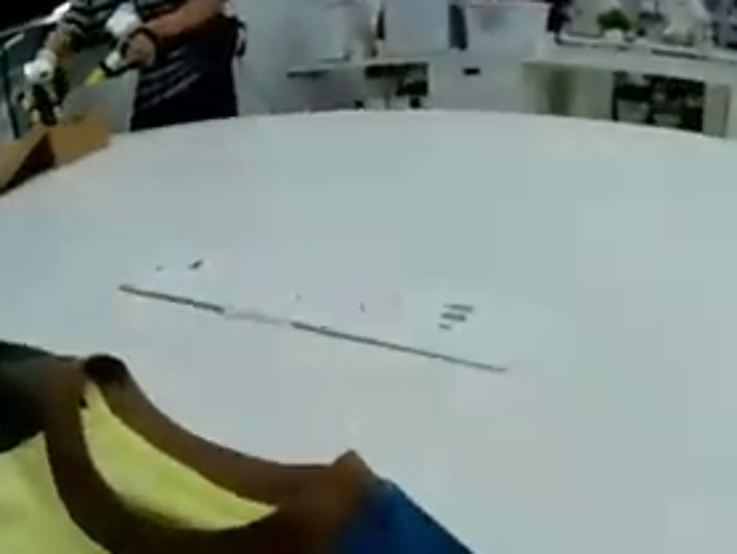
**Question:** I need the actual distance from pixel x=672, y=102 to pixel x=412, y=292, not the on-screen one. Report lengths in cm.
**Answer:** Somewhere around 470.1 centimetres.

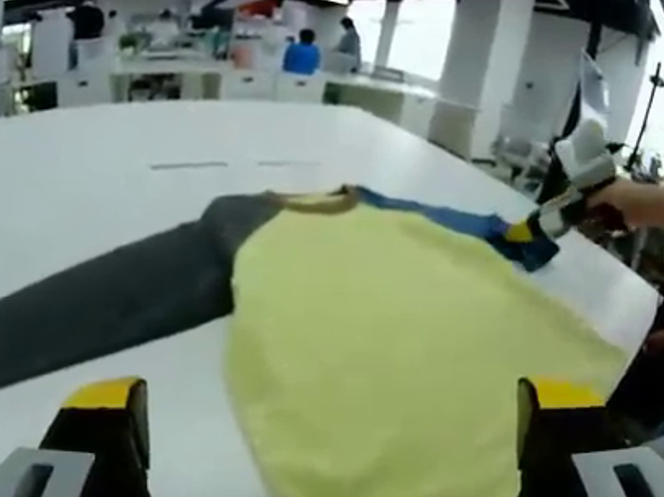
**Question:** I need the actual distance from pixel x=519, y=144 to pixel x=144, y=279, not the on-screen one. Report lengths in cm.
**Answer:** Somewhere around 361.1 centimetres.

